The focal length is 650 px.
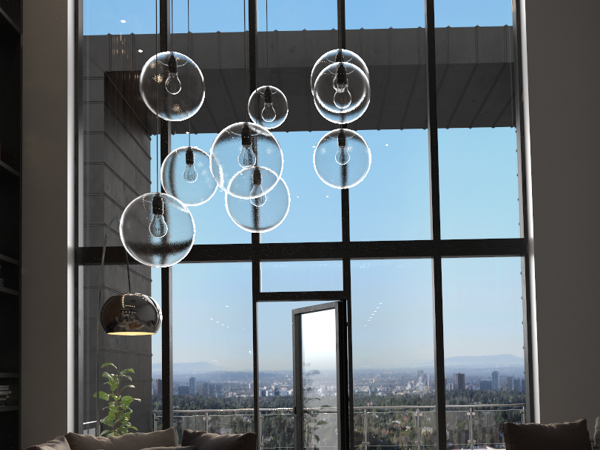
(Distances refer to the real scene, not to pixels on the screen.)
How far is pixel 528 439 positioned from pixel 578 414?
1447 millimetres

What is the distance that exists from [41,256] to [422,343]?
3631mm

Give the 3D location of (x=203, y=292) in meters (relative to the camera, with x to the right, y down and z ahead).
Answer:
(-0.92, 0.65, 6.22)

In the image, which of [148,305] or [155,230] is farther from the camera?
[148,305]

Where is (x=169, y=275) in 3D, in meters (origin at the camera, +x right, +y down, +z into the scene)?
(-1.23, 0.48, 6.17)

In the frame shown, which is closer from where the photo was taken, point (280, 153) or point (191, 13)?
point (280, 153)

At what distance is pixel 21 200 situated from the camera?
621 centimetres

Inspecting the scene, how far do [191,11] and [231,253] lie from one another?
2455mm

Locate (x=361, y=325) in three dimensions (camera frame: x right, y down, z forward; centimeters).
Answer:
(58, 95, 609)

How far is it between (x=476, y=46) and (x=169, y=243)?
5.38 meters

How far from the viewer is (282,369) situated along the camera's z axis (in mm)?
23081

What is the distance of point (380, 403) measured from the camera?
19.4 ft

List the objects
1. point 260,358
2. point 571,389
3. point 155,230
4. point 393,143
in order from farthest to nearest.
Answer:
1. point 260,358
2. point 393,143
3. point 571,389
4. point 155,230

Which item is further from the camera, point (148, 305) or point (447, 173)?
point (447, 173)

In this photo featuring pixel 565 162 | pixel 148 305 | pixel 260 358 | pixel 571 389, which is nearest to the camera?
pixel 148 305

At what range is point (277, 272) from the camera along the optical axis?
6242 millimetres

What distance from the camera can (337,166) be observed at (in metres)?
2.65

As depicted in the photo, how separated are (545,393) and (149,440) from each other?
3.49 metres

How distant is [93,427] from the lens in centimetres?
597

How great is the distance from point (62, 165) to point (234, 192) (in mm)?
4625

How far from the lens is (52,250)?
240 inches

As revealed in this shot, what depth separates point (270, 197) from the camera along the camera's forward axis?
2.35m

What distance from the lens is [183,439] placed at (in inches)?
176
